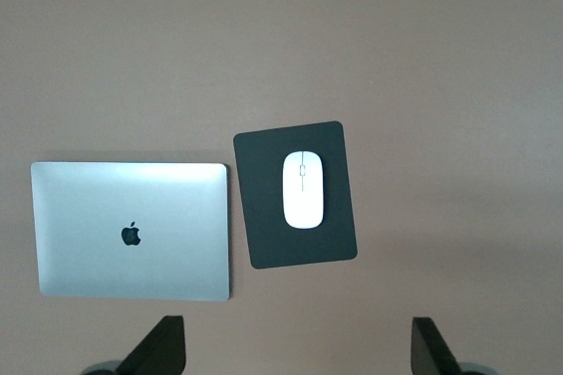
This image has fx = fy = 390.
<question>What's the overall length of the mouse (inches)? Leave out the unit.</question>
<answer>4.4</answer>
<question>gripper aperture needed for the mouse (inches)? Leave out the unit.</question>
<answer>2.2</answer>
<question>Before I do anything, I need to know how wide the silver laptop is. (Unit: inches) Leave out the unit.</question>
<answer>8.2</answer>
<question>how long is the silver laptop
(Unit: inches) Leave out the unit.</question>
<answer>11.8</answer>
<question>Please report the distance between the lens and the silver laptop. (Unit: inches) Leave out the unit.</question>
<answer>23.0</answer>
